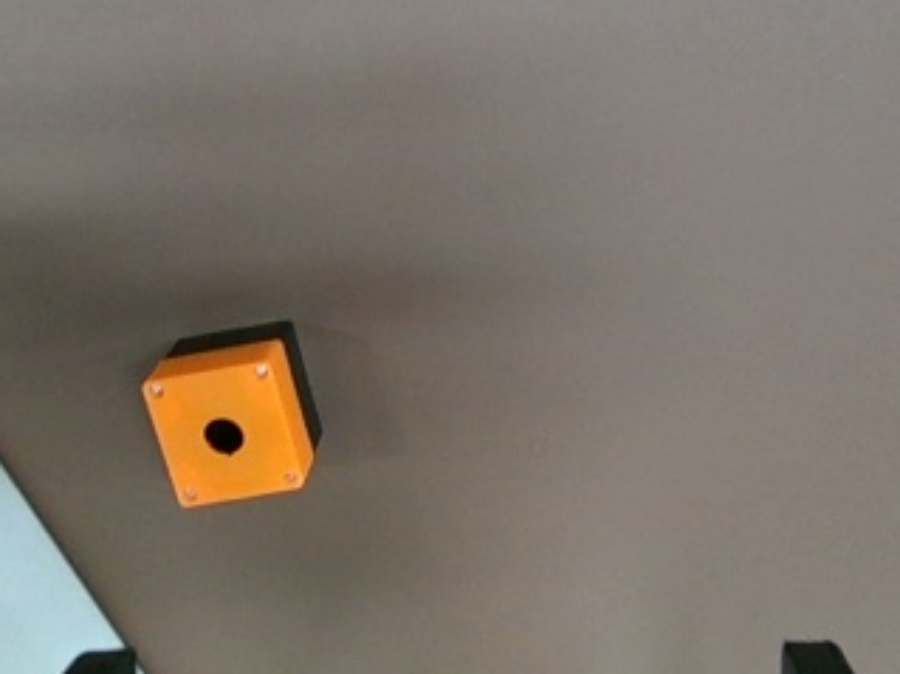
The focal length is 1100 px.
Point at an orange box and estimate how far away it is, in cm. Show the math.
Position in the image: (229, 401)
Edges: (156, 431), (311, 400)
Apparent size = sqrt((311 - 156)^2 + (431 - 400)^2) = 158 px
Actual size ≈ 8.6 cm
Depth = focal length * actual size / apparent size = 1100 * 8.6 / 158 = 59.9 cm
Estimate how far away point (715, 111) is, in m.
0.607
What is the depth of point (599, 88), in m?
0.603
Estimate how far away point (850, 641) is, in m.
0.719
